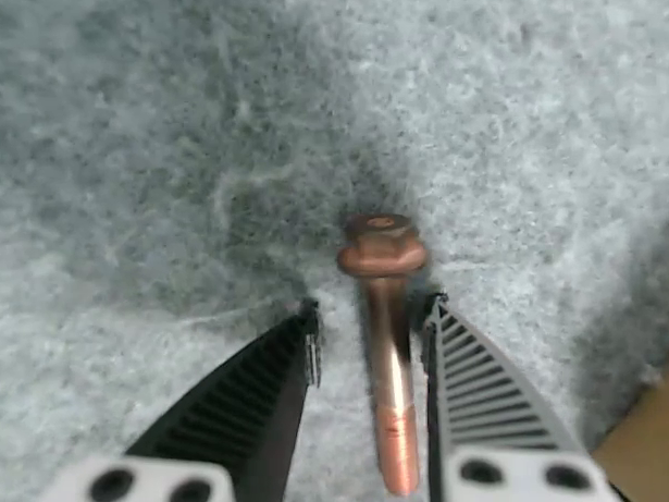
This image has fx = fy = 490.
Operator: What depth would a depth sensor at the camera report for the copper bolt at [385, 369] (millimetres)?
Robot: Roughly 112 millimeters
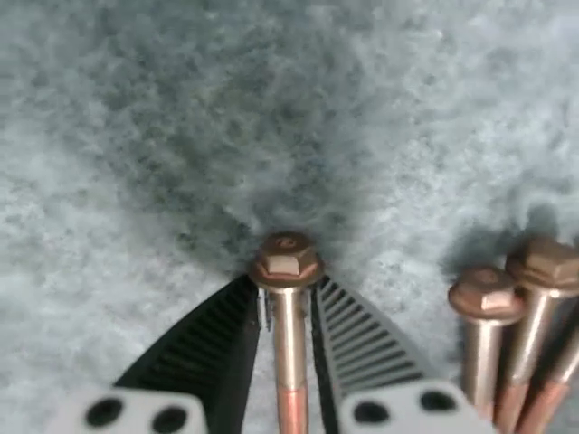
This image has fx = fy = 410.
Operator: What depth would a depth sensor at the camera report for the point at [128, 102] (millimetres)?
Robot: Roughly 100 millimeters
